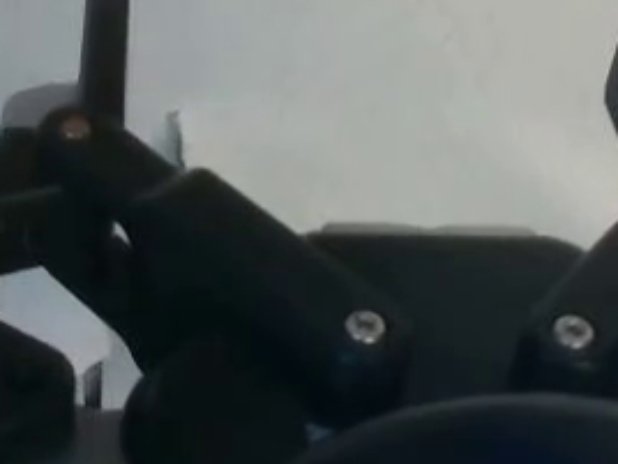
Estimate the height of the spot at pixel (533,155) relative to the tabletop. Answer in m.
around 0.000 m
